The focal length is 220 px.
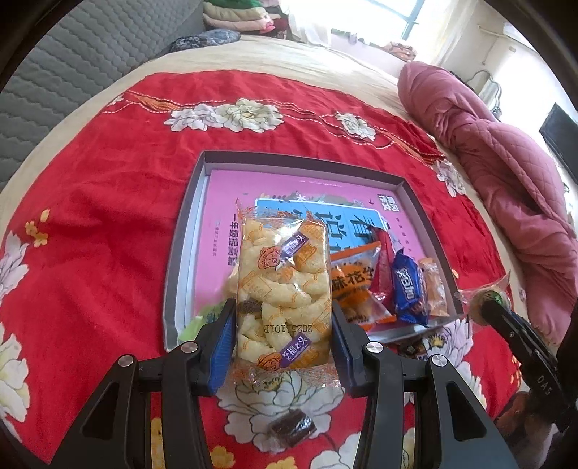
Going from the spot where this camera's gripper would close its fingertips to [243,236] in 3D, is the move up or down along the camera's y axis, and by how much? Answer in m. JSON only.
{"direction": "up", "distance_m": 0.040}

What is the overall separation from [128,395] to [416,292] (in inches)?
8.65

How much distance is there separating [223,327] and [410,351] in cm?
19.9

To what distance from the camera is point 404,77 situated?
0.53 meters

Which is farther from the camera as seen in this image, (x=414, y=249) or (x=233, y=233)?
(x=414, y=249)

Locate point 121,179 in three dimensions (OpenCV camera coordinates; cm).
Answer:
(-20.1, -8.5, 21.3)

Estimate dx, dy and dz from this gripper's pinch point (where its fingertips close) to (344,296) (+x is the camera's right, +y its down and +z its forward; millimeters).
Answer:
(48, 4, 40)

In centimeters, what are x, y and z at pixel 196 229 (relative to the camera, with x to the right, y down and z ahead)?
(-9.0, -1.8, 21.5)

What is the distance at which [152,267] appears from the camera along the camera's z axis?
0.602 feet

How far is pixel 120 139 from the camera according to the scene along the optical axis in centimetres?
25.8

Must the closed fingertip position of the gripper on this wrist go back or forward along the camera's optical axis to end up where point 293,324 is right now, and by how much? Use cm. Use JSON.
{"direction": "back", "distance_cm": 3.5}

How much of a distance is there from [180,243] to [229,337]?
121 mm

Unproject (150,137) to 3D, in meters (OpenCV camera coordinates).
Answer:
(-0.211, -0.173, 0.274)

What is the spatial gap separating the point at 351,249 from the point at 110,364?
0.24 meters

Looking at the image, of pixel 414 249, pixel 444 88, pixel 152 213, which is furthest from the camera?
pixel 444 88

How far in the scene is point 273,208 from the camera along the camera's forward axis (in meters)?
0.25

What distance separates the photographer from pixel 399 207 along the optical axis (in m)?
0.31

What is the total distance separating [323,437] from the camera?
0.14 m

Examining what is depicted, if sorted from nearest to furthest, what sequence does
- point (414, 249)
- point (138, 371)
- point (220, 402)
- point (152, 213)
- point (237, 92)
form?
point (138, 371) < point (220, 402) < point (152, 213) < point (414, 249) < point (237, 92)

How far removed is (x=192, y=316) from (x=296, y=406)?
0.12 metres

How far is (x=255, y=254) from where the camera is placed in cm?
10.7

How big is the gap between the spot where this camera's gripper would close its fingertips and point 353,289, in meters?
0.07

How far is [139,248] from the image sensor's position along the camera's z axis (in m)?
0.19

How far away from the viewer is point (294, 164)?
279mm

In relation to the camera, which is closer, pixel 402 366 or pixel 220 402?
pixel 402 366

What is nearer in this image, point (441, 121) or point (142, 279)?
point (142, 279)

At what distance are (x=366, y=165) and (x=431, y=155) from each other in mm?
238
